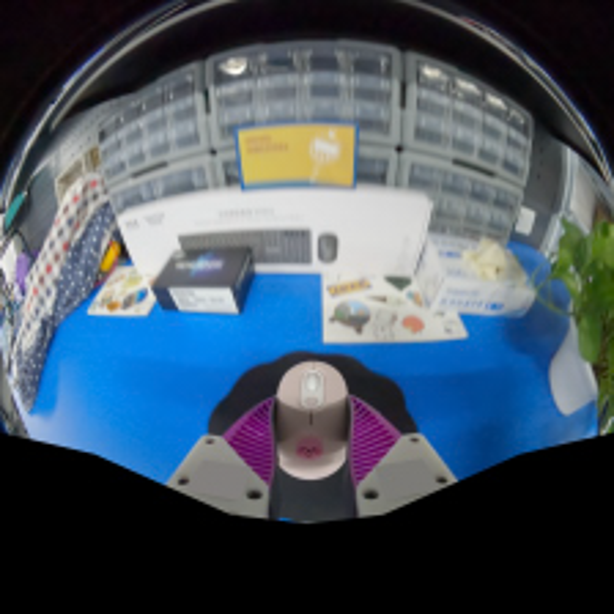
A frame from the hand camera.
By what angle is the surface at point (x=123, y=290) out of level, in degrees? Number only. 0
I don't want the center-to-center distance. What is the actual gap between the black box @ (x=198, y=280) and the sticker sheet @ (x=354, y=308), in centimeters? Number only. 10.5
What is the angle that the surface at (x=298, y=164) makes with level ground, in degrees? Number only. 90
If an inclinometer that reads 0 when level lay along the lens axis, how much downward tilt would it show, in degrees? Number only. 46
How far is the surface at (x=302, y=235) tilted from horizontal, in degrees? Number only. 90
